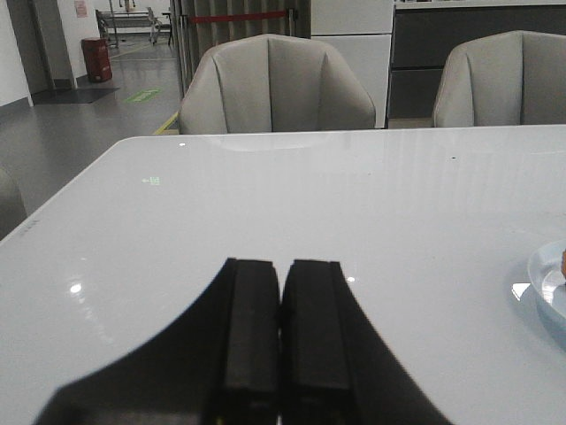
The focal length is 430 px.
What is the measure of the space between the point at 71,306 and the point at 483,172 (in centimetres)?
57.7

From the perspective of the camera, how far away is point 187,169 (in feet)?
2.370

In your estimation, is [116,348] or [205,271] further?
[205,271]

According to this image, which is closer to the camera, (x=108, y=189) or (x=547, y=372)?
(x=547, y=372)

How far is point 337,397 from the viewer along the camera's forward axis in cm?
7.1

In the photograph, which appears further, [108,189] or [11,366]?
[108,189]

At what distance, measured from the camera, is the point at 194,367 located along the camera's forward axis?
72mm

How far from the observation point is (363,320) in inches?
3.58

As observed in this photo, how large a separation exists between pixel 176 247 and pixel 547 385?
14.46 inches

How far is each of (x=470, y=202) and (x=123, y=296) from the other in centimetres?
43.4

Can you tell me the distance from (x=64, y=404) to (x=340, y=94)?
1074 millimetres

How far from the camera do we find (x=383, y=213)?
0.550 metres

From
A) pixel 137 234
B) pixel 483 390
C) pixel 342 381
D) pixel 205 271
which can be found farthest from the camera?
pixel 137 234

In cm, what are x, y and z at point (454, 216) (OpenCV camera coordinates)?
(20.9, 2.9, 53.5)

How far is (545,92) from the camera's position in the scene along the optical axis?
1.036m

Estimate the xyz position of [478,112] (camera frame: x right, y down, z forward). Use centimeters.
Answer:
(45.9, -19.1, 103.3)

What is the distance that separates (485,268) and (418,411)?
410 mm

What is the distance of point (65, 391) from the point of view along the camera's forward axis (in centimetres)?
6.2

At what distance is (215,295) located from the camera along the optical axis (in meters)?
0.097

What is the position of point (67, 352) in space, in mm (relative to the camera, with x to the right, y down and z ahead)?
(-174, 128, 352)

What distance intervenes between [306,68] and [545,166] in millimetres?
630

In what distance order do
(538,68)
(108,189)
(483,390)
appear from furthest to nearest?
1. (538,68)
2. (108,189)
3. (483,390)

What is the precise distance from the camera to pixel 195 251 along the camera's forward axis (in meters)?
0.484
